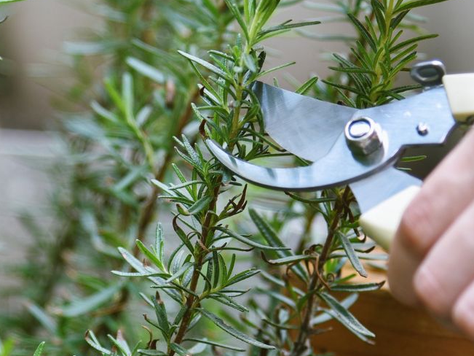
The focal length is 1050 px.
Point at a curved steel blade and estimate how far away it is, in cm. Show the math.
Location: (308, 174)
Edges: (223, 165), (395, 159)
Apparent size = sqrt((395 - 223)^2 + (165 - 159)^2) = 172 px
Actual size ≈ 6.0 cm
Distance from the camera = focal length * actual size / apparent size = 1050 * 6.0 / 172 = 36.6 cm
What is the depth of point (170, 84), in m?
0.49
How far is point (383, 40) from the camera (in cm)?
38.2
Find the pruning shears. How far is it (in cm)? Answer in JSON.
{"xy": [381, 153], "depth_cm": 36.2}
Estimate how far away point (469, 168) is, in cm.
33.4
